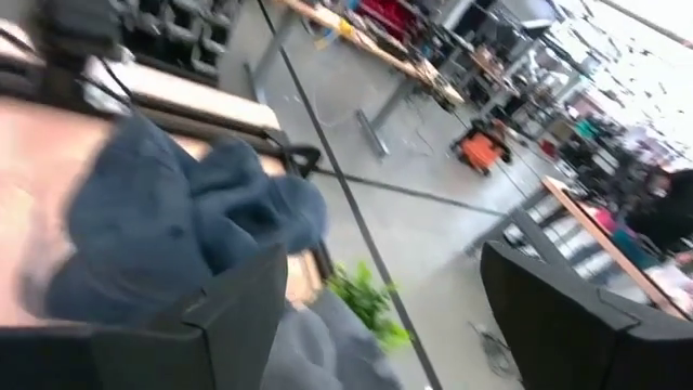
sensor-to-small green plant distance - 38 centimetres
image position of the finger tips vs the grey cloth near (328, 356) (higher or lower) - higher
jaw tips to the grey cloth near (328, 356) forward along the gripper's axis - 11 centimetres
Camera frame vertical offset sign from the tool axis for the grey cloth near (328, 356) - down
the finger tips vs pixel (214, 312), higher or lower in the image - higher
